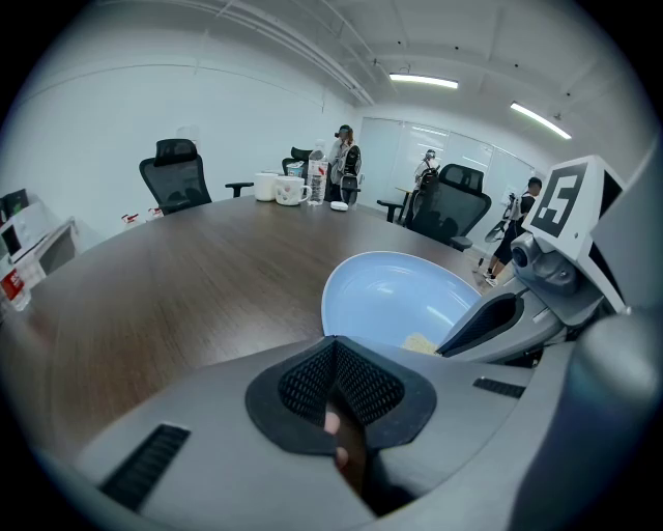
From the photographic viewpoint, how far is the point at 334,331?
13.9cm

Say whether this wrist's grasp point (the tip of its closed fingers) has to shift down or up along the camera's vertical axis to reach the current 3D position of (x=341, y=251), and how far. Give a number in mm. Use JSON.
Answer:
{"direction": "up", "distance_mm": 74}

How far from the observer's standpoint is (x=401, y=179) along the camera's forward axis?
3.828m

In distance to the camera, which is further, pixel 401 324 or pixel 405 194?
pixel 405 194

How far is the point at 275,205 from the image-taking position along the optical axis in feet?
1.641

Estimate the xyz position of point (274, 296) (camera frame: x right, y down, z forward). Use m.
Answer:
(-0.075, 0.043, 0.186)

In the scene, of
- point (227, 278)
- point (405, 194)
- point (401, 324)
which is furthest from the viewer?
point (405, 194)

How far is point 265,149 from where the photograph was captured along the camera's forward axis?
2209 millimetres

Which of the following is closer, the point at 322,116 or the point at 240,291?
the point at 240,291

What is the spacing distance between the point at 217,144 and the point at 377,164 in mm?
3995

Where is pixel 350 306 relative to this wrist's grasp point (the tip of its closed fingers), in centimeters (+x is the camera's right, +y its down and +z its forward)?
(1.3, 0.0, 7.3)

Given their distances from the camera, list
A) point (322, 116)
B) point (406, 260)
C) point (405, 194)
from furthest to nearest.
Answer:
1. point (405, 194)
2. point (322, 116)
3. point (406, 260)

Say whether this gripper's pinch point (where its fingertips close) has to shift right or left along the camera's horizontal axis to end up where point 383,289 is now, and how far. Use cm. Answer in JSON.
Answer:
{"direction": "right", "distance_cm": 6.5}

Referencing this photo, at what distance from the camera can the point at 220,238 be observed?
0.279 metres

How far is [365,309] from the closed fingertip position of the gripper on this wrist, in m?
0.081

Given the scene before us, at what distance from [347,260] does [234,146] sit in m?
2.754

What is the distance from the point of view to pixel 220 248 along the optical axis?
0.819ft

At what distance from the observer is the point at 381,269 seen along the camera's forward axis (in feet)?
0.814

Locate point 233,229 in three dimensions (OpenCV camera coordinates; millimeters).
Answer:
(-227, -74, 316)

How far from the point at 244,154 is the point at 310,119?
1.741 m

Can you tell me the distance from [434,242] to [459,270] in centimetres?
16.5

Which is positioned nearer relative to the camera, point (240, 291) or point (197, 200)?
point (240, 291)

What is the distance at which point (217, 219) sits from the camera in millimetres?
353

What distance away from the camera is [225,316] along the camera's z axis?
0.147 metres

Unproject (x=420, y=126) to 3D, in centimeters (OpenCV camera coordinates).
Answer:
(237.6, -374.5, 315.3)

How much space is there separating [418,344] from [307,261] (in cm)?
19.7

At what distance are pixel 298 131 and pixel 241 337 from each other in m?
3.671
